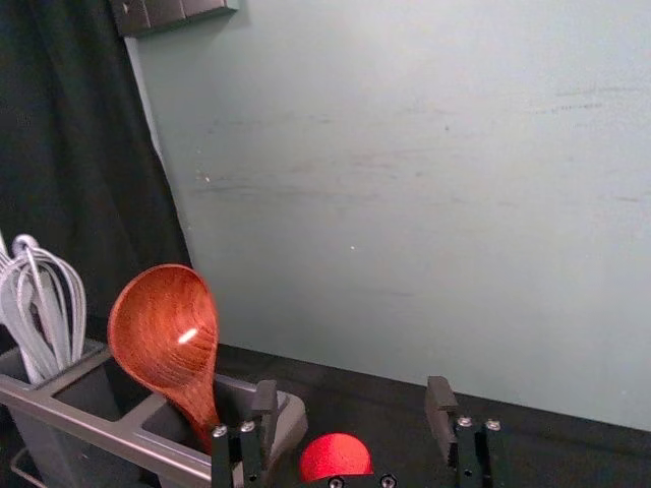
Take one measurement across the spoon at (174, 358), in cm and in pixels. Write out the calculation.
True size: about 5.4 cm
Opposite edges: (116, 359), (215, 358)
Size in pixels = sqrt((215 - 116)^2 + (359 - 358)^2) = 99 px
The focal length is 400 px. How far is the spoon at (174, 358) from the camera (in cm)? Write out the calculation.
Distance from the camera = focal length * true size / size in pixels = 400 * 5.4 / 99 = 21.8 cm
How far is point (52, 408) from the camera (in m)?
0.226
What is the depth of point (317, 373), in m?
0.489
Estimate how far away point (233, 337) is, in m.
1.008
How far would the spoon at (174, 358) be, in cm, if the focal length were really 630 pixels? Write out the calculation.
Distance from the camera = focal length * true size / size in pixels = 630 * 5.4 / 99 = 34.4 cm
